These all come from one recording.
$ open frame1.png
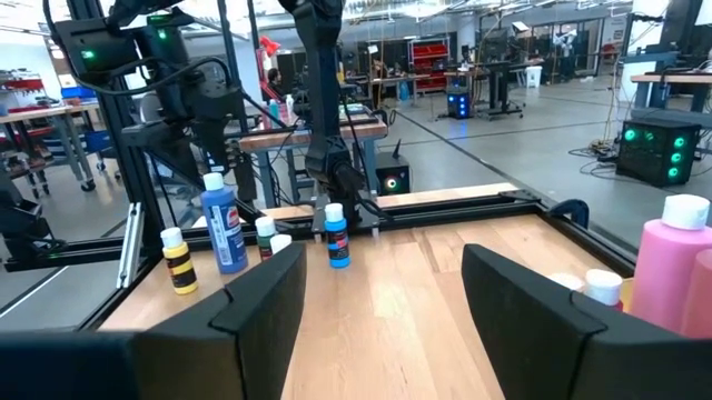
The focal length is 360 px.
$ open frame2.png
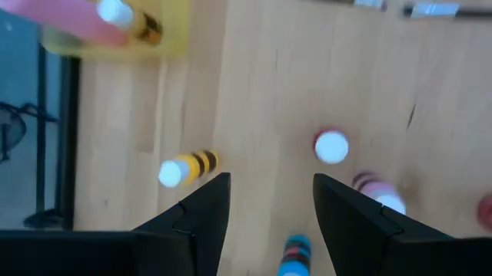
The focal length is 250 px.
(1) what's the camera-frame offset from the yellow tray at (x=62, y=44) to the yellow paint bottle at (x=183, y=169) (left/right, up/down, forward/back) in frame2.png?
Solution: right 18.3 centimeters, down 16.0 centimeters, back 7.1 centimeters
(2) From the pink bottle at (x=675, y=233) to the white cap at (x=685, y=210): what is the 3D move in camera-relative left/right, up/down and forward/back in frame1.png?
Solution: right 0.5 centimeters, up 2.0 centimeters, back 0.4 centimeters
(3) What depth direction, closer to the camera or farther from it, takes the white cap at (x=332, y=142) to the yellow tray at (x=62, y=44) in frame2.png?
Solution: farther
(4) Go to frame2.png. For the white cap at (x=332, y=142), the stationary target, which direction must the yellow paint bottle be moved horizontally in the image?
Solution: right
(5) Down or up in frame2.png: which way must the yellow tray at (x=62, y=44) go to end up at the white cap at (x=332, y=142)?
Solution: down
